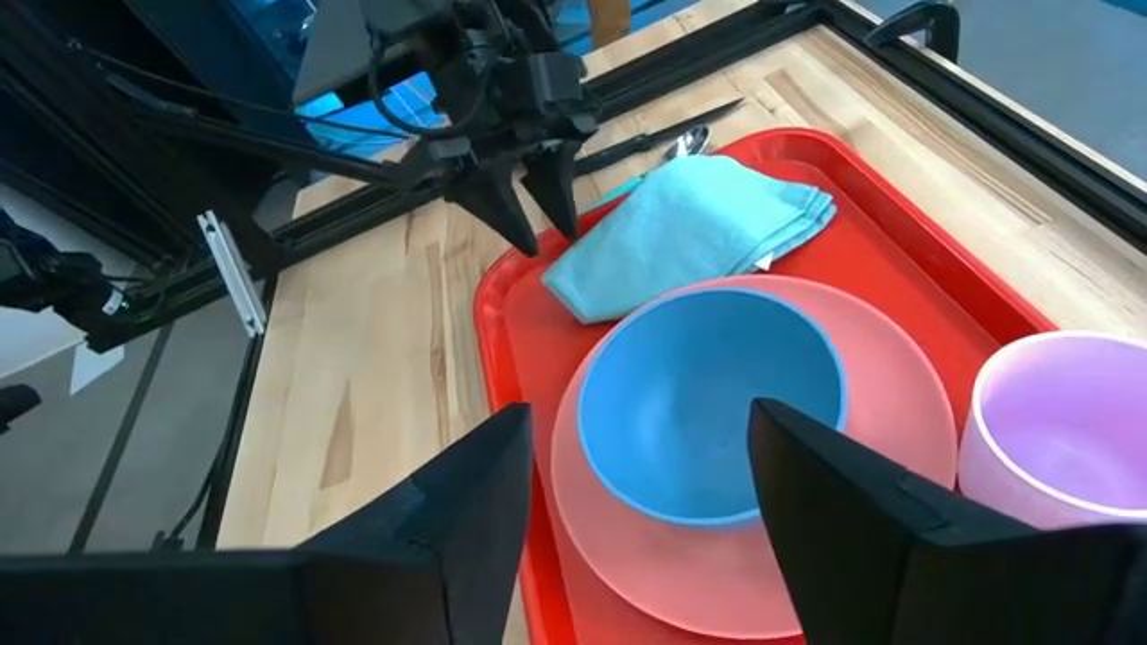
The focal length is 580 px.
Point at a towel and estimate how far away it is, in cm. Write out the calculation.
Position in the image: (710, 217)
Opposite edges: (543, 275), (797, 185)
Apparent size = √((797 - 543)² + (275 - 185)²) = 269 px
True size ≈ 22.7 cm
Distance = focal length × true size / apparent size = 580 × 22.7 / 269 = 48.9 cm
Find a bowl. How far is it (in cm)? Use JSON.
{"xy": [714, 348], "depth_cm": 38.4}
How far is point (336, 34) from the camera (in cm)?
106.2
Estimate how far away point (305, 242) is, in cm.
72.6
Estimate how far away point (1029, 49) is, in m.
1.763
